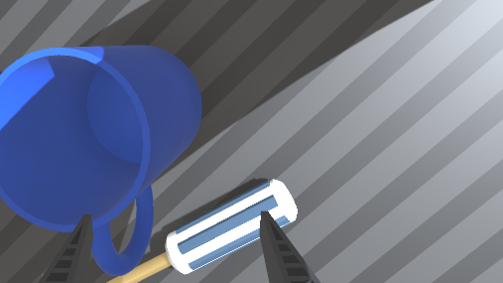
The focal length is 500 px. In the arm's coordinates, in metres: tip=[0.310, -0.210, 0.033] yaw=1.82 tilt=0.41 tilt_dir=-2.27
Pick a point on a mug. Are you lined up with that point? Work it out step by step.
Mug: at (88, 138)
Where the gripper would land: (224, 151)
Offset right in the picture ≈ -0.082 m
Offset up in the picture ≈ 0.007 m
Picture right, in the arm's axes = (cos(yaw), sin(yaw)) = (cos(1.82), sin(1.82)) = (-0.247, 0.969)
Picture up, in the arm's axes = (-sin(yaw), cos(yaw)) = (-0.969, -0.247)
Move = offset right * picture right + offset up * picture up = -0.082 * (-0.247, 0.969) + 0.007 * (-0.969, -0.247) = (0.013, -0.081) m
Target = tip + move = (0.310, -0.210) + (0.013, -0.081) = (0.323, -0.291) m
Length of the move = sqrt(0.013^2 + (-0.081)^2) = 0.082 m
Lined up (within 0.02 m)? 0.082 >= 0.02, so no
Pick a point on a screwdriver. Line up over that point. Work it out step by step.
Screwdriver: at (213, 234)
Where the gripper would land: (224, 151)
Offset right in the picture ≈ -0.002 m
Offset up in the picture ≈ -0.042 m
Picture right, in the arm's axes = (cos(yaw), sin(yaw)) = (cos(1.82), sin(1.82)) = (-0.247, 0.969)
Picture up, in the arm's axes = (-sin(yaw), cos(yaw)) = (-0.969, -0.247)
Move = offset right * picture right + offset up * picture up = -0.002 * (-0.247, 0.969) + (-0.042) * (-0.969, -0.247) = (0.041, 0.008) m
Target = tip + move = (0.310, -0.210) + (0.041, 0.008) = (0.351, -0.202) m
Length of the move = sqrt(0.041^2 + 0.008^2) = 0.042 m
Already lined up (within 0.02 m)? 0.042 >= 0.02, so no
